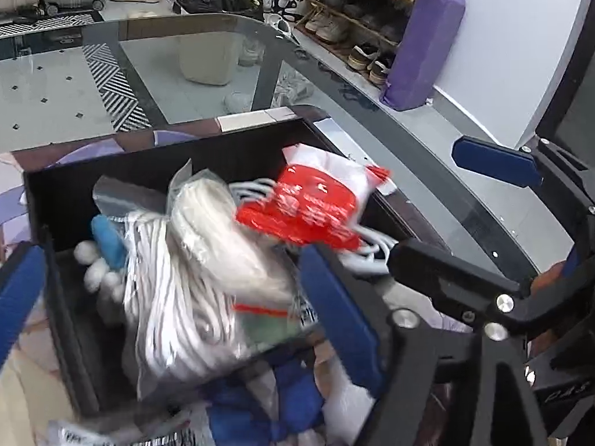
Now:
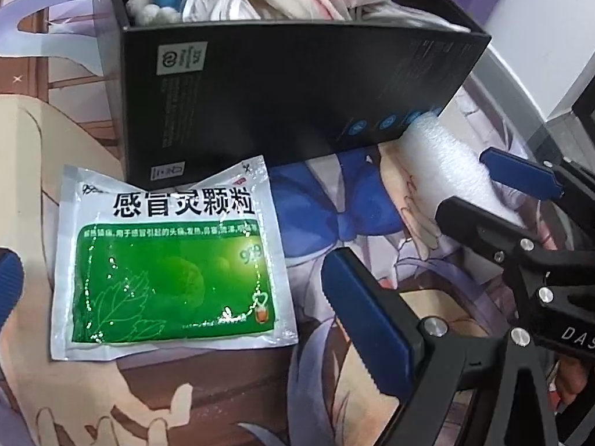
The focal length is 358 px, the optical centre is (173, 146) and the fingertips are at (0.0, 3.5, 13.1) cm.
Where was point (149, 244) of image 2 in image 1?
out of view
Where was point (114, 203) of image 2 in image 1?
out of view
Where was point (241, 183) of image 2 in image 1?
[186, 425]
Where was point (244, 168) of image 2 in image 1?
[189, 411]
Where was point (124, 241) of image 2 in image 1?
out of view
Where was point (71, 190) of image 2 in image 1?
[56, 436]
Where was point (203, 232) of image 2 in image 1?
out of view
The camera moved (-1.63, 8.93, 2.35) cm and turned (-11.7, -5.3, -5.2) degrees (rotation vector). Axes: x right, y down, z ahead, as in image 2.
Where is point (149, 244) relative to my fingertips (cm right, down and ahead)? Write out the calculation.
Same point in image 1: out of view, so can't triangulate
Depth by eye: about 11.3 cm
Right of the camera = (x - centre x) * depth / focal length = (149 - 173) * 11.3 / 358 = -0.8 cm
Down from the camera = (y - centre y) * depth / focal length = (244 - 146) * 11.3 / 358 = 3.1 cm
From the fingertips = (right, down, depth) - fingertips = (-0.8, 3.1, 11.3) - (0.0, 3.5, 13.1) = (-0.8, -0.4, -1.8) cm
Would closing now pinch that exact spot? yes
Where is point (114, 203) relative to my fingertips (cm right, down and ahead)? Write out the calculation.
Same point in image 1: out of view, so can't triangulate
Depth by eye: about 11.8 cm
Right of the camera = (x - centre x) * depth / focal length = (114 - 173) * 11.8 / 358 = -1.9 cm
Down from the camera = (y - centre y) * depth / focal length = (203 - 146) * 11.8 / 358 = 1.9 cm
From the fingertips = (right, down, depth) - fingertips = (-1.9, 1.9, 11.8) - (0.0, 3.5, 13.1) = (-1.9, -1.6, -1.3) cm
Would closing now pinch that exact spot? no
